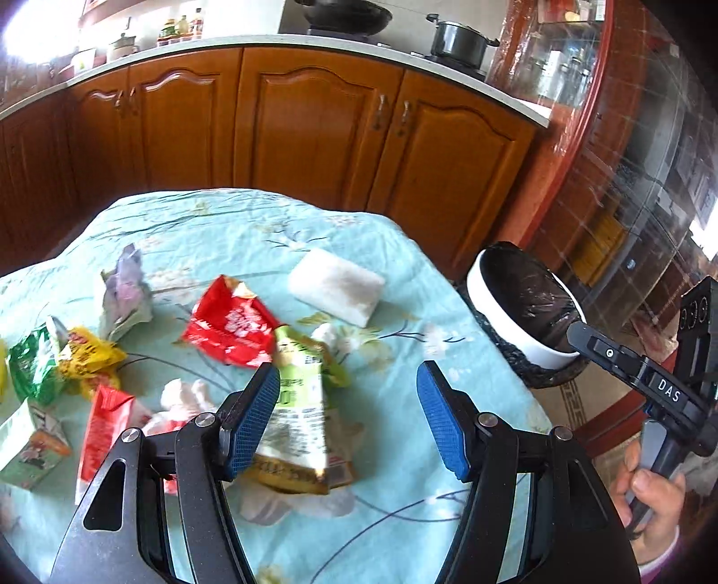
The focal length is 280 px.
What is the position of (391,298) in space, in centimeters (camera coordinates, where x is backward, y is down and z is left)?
(-28.6, 0.4, -4.8)

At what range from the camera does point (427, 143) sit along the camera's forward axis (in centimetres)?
69.6

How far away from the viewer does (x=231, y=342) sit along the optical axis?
177 millimetres

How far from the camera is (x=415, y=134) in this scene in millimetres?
684

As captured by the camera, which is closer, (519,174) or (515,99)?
(515,99)

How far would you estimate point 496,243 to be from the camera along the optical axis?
0.35 metres

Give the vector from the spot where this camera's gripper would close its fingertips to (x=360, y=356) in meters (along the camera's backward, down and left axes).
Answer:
(-0.097, 0.016, -0.012)

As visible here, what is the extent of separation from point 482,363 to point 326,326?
0.16m

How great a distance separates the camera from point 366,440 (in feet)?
0.58

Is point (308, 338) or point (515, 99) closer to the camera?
point (308, 338)

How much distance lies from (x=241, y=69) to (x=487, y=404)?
0.91 meters

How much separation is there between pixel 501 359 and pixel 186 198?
0.58m

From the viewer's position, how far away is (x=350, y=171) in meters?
0.78

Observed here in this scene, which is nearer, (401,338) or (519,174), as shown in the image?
(401,338)

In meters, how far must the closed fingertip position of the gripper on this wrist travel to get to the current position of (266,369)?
0.04

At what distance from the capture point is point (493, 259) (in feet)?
1.16

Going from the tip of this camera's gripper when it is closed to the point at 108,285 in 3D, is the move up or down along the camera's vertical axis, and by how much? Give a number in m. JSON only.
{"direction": "up", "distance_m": 0.043}

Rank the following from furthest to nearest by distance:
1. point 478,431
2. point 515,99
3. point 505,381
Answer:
point 515,99 > point 505,381 > point 478,431

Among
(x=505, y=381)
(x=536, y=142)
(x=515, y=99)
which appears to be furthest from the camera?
(x=536, y=142)

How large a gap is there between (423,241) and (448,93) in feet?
1.71

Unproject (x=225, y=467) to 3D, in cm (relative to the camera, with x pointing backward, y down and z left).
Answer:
(-6.0, 4.7, 3.3)

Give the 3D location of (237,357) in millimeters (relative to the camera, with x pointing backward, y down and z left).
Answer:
(-177, 43, 75)

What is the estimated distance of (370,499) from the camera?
146 millimetres

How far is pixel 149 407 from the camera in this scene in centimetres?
15.5

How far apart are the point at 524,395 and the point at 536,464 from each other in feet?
0.70

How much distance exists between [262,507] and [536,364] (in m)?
0.30

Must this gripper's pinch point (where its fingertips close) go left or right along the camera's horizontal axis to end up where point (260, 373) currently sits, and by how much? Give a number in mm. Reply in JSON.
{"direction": "left", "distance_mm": 33}
